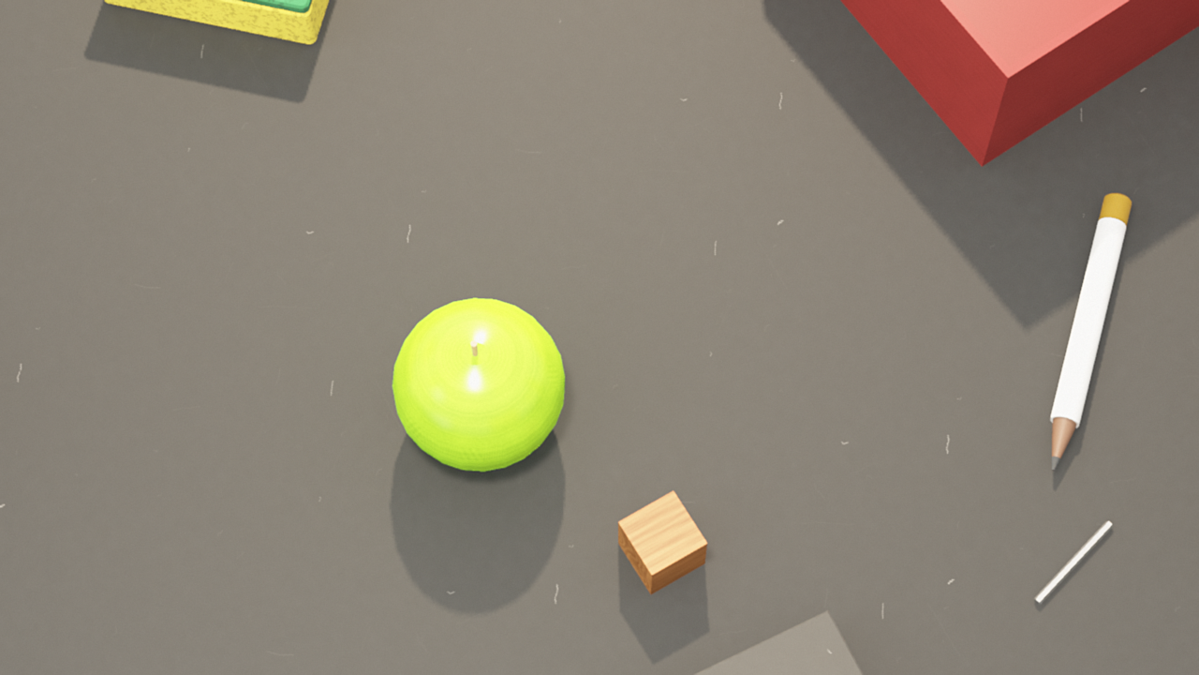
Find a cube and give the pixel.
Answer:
(661,542)

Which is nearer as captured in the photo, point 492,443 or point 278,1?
point 492,443

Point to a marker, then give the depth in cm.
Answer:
(1088, 322), 105.8 cm

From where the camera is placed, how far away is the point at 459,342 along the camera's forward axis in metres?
0.999

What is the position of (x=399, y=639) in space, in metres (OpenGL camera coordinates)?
(-0.081, -0.122, -1.017)

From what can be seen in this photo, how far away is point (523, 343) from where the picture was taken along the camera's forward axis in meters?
1.003

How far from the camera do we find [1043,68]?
3.434 feet

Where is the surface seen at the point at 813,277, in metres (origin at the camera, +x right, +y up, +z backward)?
(0.092, 0.026, -1.080)

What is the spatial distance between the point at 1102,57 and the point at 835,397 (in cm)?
18.8

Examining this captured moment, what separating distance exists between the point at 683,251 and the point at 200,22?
0.243 m

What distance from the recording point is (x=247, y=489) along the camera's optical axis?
1.042 meters

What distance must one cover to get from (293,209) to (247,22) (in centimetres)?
9.1

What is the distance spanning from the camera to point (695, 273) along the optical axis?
1081 millimetres

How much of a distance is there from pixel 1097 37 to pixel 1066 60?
1.6 centimetres

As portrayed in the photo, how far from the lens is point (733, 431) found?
1.052m

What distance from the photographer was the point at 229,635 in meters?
1.018

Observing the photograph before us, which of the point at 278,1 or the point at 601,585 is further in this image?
the point at 278,1

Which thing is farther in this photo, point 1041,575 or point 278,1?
point 278,1

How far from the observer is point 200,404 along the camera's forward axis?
3.470 feet
